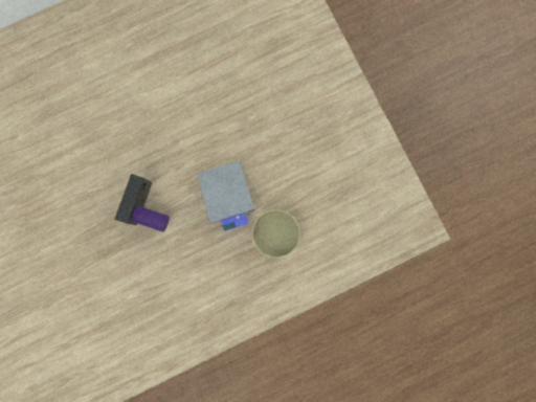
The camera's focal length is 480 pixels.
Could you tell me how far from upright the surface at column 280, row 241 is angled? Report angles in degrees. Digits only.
90
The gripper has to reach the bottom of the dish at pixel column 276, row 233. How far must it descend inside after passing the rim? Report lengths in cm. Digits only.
3.7
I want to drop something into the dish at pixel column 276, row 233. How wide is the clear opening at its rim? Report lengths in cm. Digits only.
9.8
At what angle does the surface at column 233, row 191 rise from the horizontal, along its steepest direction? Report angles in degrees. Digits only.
18
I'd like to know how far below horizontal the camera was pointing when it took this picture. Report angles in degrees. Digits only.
84
